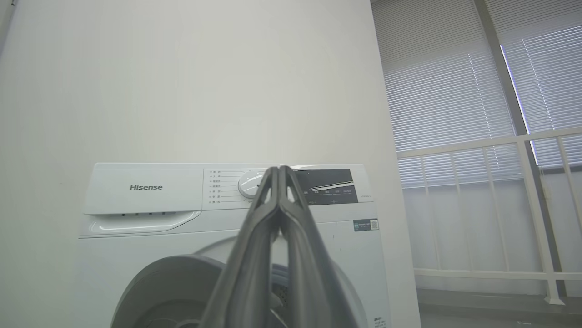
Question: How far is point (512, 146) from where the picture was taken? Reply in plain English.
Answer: Point (512, 146) appears at a camera distance of 57.4 in.

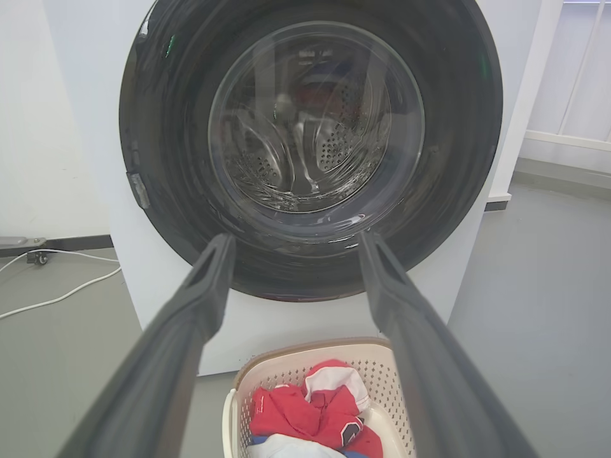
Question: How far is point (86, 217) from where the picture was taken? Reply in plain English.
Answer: Point (86, 217) appears at a camera distance of 40.0 in.

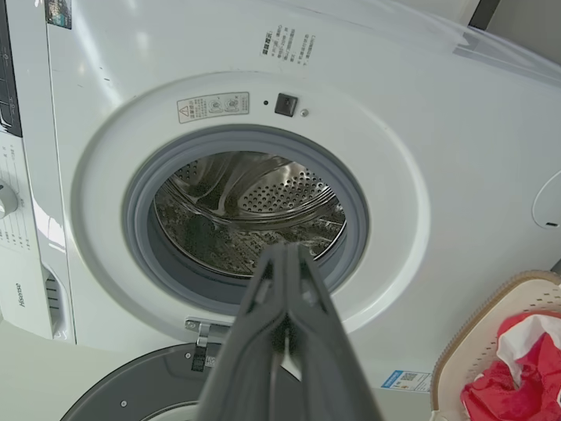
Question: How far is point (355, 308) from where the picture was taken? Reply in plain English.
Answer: Point (355, 308) appears at a camera distance of 25.0 in.

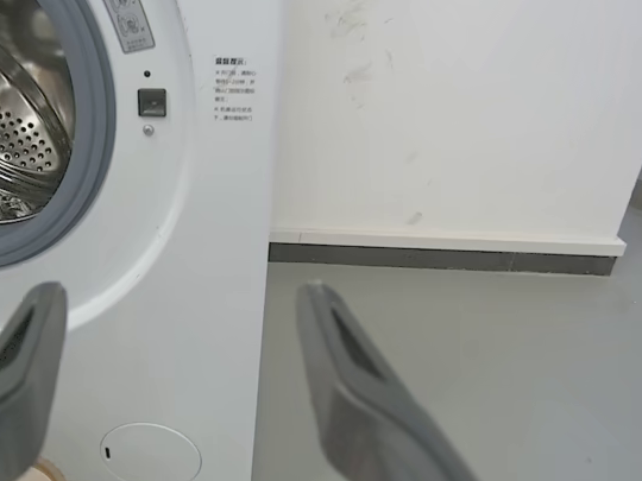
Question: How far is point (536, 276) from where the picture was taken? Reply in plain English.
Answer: Point (536, 276) appears at a camera distance of 49.4 in.

